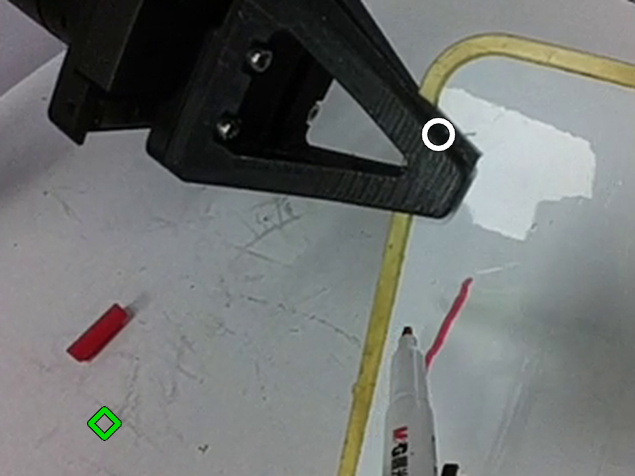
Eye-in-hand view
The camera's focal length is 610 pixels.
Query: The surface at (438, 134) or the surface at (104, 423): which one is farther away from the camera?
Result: surface at (104, 423)
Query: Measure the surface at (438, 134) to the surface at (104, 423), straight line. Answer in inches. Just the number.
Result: 10.0
